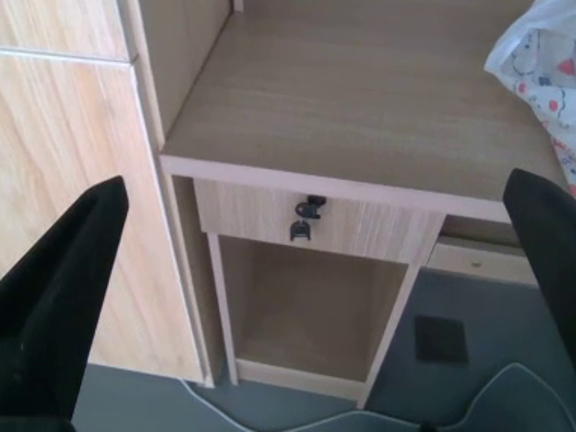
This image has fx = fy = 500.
depth reading for the point at 109,15 = 40 cm
the point at 558,361 distance to camera = 110 cm
distance camera to the point at 458,382 = 106 cm
the point at 525,337 distance to camera = 112 cm
the point at 99,133 distance from the point at 525,337 = 102 cm
sensor-to-point at 439,138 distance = 55 cm
measured distance the point at 458,382 to the point at 558,361 = 23 cm
